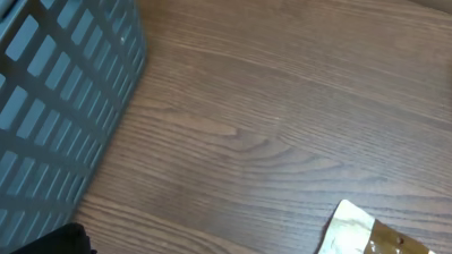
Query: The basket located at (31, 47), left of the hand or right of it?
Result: Left!
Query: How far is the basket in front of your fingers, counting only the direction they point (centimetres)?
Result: Roughly 13.7 centimetres ahead of the tips.
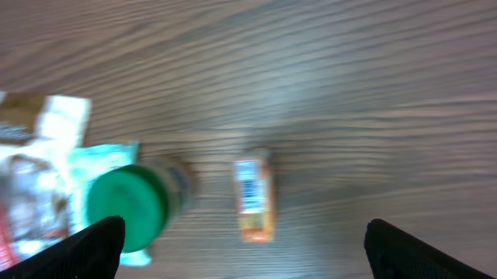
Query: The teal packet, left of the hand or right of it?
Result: Left!
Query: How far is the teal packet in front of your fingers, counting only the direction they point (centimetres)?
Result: Roughly 16.1 centimetres ahead of the tips.
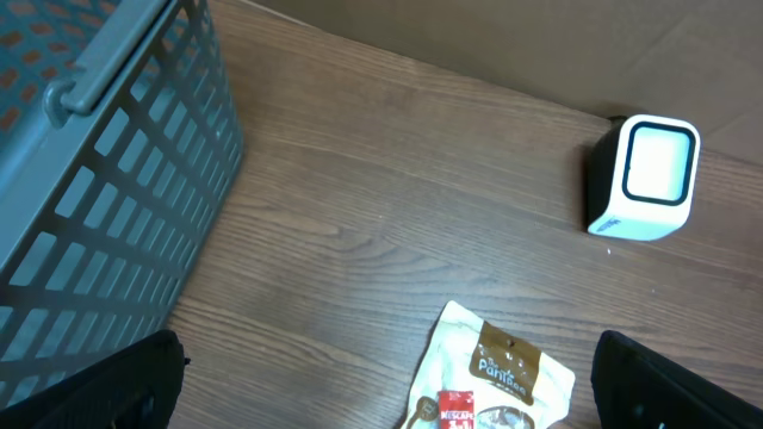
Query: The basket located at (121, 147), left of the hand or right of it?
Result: Left!
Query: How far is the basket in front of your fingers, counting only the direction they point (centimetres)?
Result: Roughly 13.7 centimetres ahead of the tips.
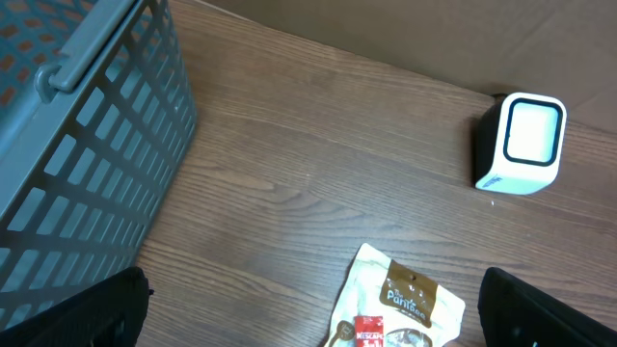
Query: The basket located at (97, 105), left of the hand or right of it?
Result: Left!
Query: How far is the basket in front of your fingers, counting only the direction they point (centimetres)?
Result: Roughly 14.1 centimetres ahead of the tips.
